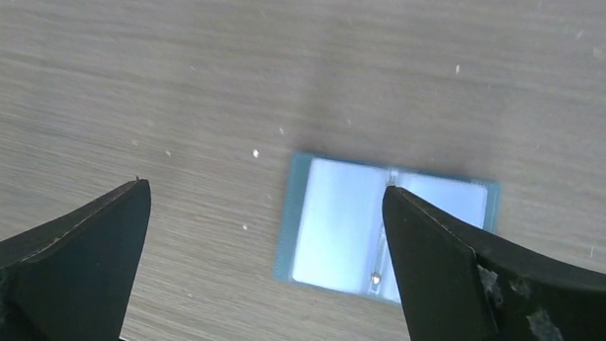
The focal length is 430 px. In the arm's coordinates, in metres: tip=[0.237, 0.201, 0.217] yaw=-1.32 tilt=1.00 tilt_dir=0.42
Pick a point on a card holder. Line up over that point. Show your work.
Card holder: at (333, 255)
Going straight down, the gripper lands at: (327, 190)
Error right in the picture ≈ 0.003 m
Error up in the picture ≈ -0.049 m
Picture right, in the arm's axes = (cos(yaw), sin(yaw)) = (cos(-1.32), sin(-1.32)) = (0.248, -0.969)
Picture up, in the arm's axes = (-sin(yaw), cos(yaw)) = (0.969, 0.248)
Move = error right × picture right + error up × picture up = 0.003 × (0.248, -0.969) + (-0.049) × (0.969, 0.248) = (-0.047, -0.015) m
New position = tip + move = (0.237, 0.201) + (-0.047, -0.015) = (0.190, 0.186) m
Length of the move = √((-0.047)² + (-0.015)²) = 0.049 m
Lined up before the move (within 0.02 m)? 0.049 ≥ 0.02, so no
